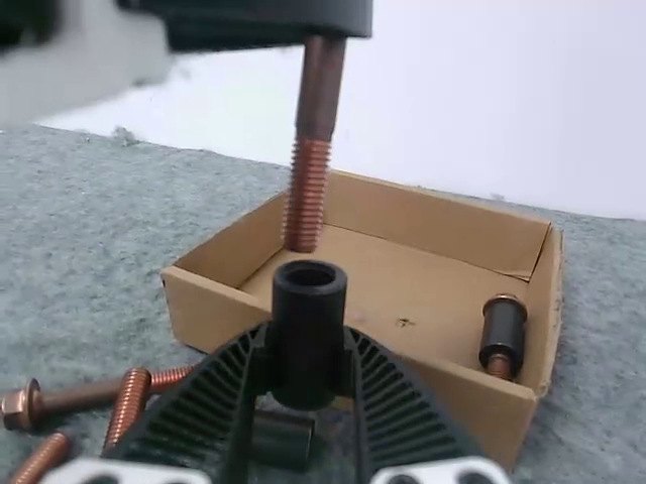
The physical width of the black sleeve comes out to 1.9 centimetres.
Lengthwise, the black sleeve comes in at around 3.7 centimetres.
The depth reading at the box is 15.1 centimetres.
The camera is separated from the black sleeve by 10.6 centimetres.
